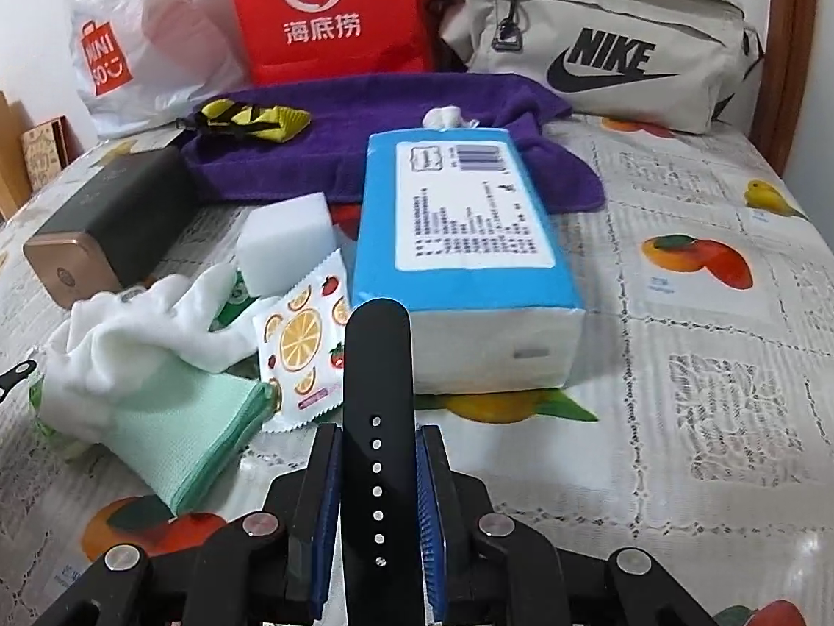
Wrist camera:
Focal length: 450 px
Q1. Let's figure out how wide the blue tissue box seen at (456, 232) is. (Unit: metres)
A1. 0.085m

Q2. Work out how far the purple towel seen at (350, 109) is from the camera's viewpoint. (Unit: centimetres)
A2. 44.8cm

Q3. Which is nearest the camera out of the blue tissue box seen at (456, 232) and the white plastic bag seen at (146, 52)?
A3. The blue tissue box

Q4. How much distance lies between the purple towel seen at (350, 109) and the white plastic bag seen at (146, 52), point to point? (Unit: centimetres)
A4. 26.7cm

